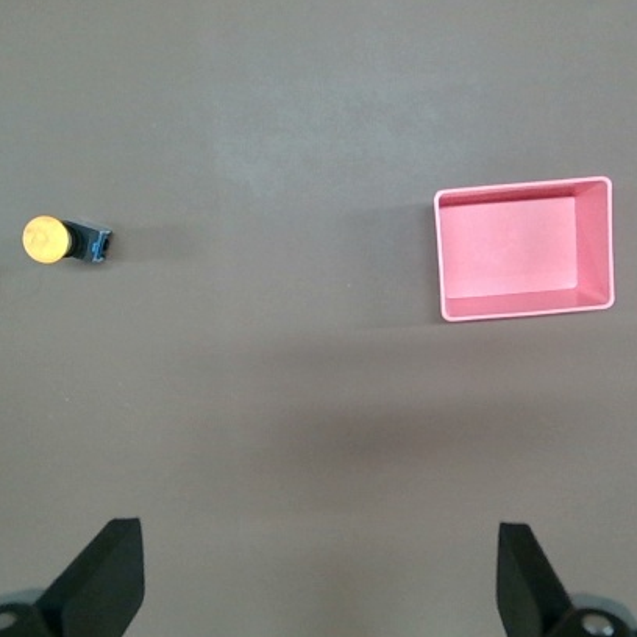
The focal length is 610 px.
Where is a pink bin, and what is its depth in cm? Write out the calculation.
Pixel: (523, 245)
Edges: (439, 256), (611, 242)
Size in pixels = √((611 - 439)² + (256 - 242)²) = 173 px
True size ≈ 15.1 cm
Distance = focal length × true size / size in pixels = 610 × 15.1 / 173 = 53.2 cm
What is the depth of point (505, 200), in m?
0.557
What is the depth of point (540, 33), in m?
0.534
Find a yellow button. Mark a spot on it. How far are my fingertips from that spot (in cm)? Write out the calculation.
Where the fingertips would meet: pixel (326, 537), depth ≈ 16.4 cm
Yellow button: pixel (44, 236), depth ≈ 49.4 cm
Ahead = object depth - fingertip depth = 49.4 - 16.4 = 33.0 cm
Right of the fingertips ≈ -25.4 cm
Down from the fingertips ≈ -12.7 cm
Total distance = √(ahead² + right² + down²) = √(33.0² + (-25.4)² + (-12.7)²) = 43.5 cm
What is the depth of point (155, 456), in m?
0.606
